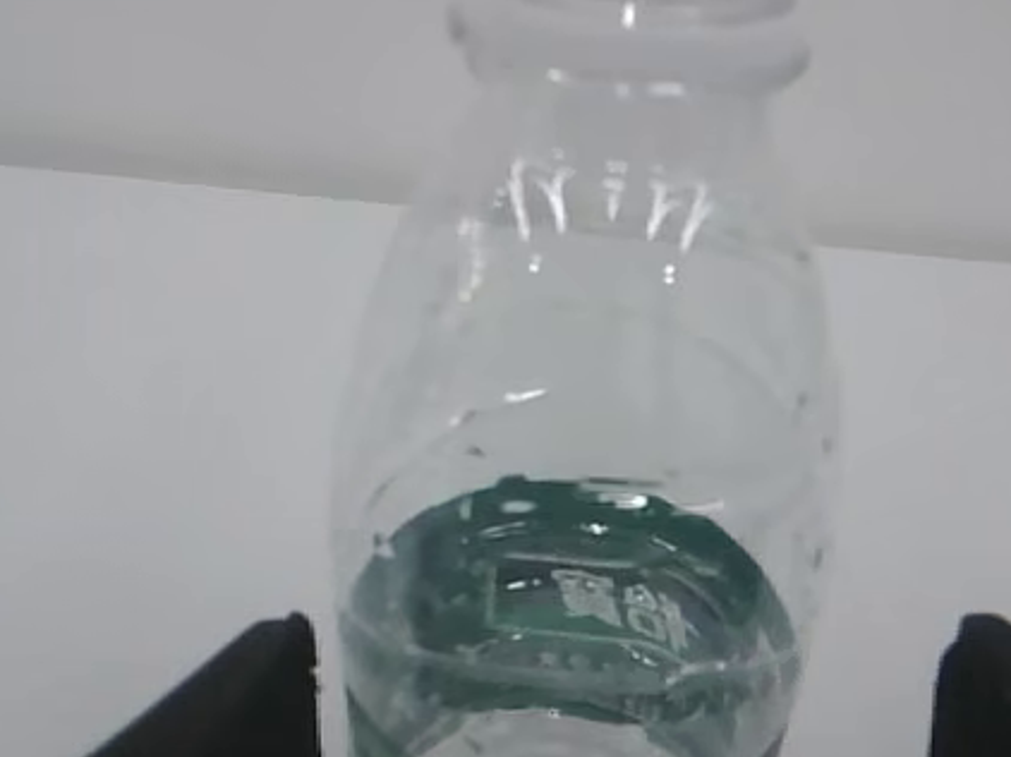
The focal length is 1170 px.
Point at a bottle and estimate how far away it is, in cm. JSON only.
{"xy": [588, 441], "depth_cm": 31.5}
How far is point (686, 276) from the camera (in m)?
0.394
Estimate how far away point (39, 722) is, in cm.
22.9
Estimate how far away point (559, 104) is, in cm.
41.8
